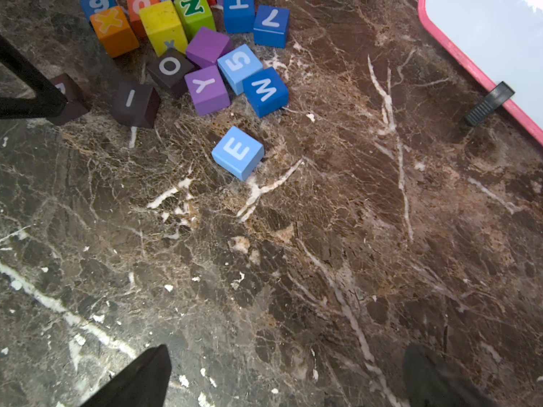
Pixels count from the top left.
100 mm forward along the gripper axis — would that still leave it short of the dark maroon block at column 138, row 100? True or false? true
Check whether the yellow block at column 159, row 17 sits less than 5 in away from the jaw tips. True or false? false
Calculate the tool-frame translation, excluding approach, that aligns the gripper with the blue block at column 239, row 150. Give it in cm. 3.5 cm left, 5.0 cm up
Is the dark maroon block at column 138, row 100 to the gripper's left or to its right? left
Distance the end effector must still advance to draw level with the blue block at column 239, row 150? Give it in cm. 13.1 cm
